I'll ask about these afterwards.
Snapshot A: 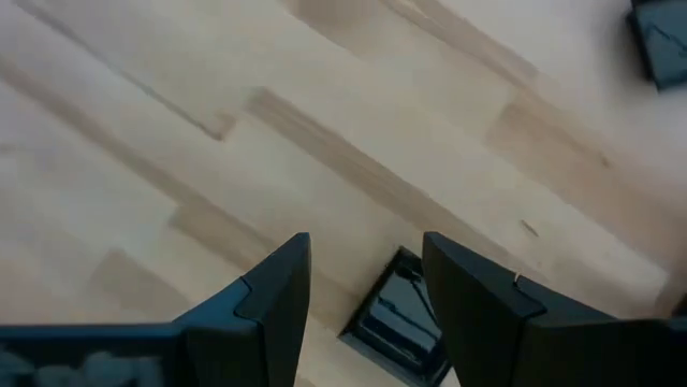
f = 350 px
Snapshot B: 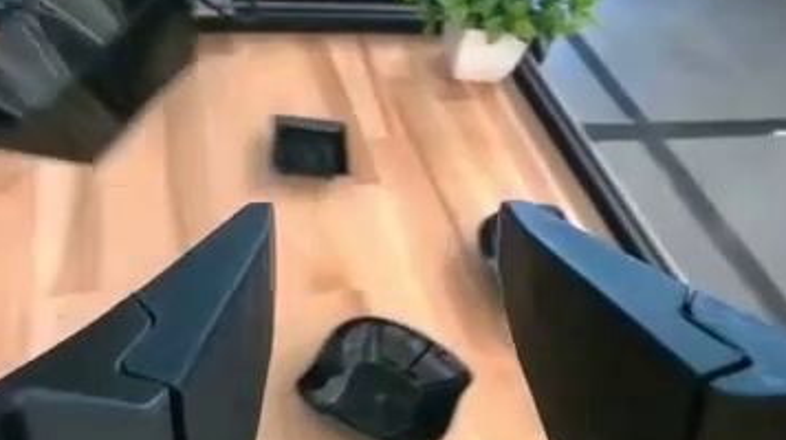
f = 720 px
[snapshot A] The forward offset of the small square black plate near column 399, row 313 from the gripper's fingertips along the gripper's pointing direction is 2.5 in.
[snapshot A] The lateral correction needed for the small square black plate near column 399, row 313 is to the right.
